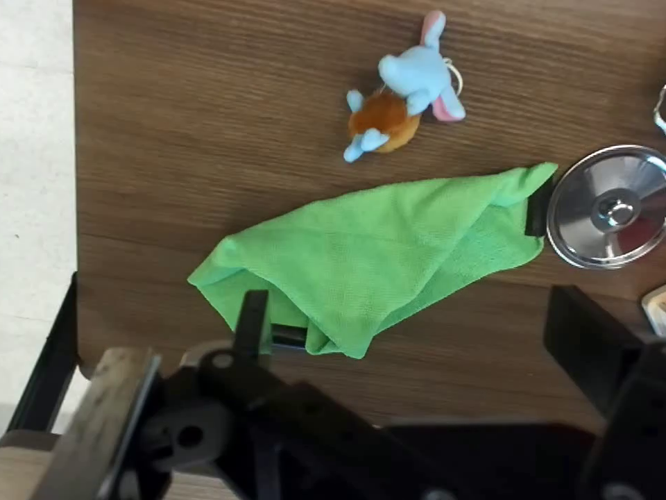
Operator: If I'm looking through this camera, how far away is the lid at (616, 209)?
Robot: Around 39.0 cm.
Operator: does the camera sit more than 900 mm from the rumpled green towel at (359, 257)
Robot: No
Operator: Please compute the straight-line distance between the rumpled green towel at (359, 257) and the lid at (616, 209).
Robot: That's roughly 19.8 cm.
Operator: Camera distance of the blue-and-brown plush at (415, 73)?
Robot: Its depth is about 33.0 cm.
